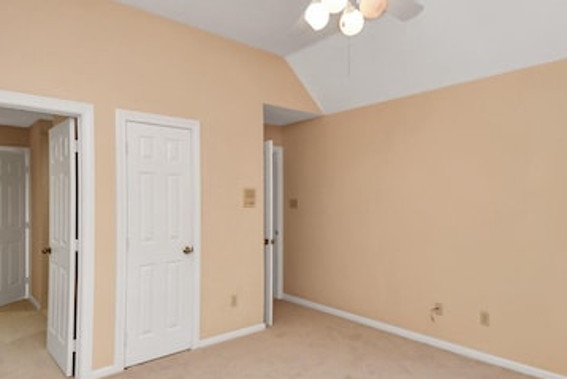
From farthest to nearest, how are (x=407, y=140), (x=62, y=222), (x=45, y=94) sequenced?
(x=407, y=140)
(x=62, y=222)
(x=45, y=94)

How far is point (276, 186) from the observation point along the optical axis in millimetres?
5459

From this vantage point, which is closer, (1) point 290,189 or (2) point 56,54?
(2) point 56,54

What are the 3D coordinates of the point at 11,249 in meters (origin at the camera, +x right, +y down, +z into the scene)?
(-3.67, 0.81, 5.09)

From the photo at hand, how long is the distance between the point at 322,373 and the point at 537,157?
94.4 inches

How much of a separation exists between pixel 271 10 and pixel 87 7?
4.73 ft

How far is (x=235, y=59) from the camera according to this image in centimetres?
388

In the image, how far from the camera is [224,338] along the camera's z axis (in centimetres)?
377

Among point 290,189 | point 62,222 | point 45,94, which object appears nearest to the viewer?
point 45,94

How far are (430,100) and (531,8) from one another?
116 cm

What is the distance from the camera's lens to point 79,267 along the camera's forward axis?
2.94 meters

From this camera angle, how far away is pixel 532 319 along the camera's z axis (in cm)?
324

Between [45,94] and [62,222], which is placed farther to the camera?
[62,222]

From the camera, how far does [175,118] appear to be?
3422mm

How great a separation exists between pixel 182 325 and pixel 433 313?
2.34 m

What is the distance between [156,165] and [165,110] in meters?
0.49

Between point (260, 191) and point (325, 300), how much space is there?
1729 millimetres

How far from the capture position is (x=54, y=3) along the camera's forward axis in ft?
9.06

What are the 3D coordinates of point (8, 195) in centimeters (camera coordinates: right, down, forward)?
(-371, 8, 507)

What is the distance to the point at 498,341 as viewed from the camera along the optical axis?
3417 mm

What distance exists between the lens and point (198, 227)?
11.8ft

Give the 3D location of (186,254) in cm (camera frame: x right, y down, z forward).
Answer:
(-90, 59, 353)

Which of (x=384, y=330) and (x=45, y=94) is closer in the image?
(x=45, y=94)
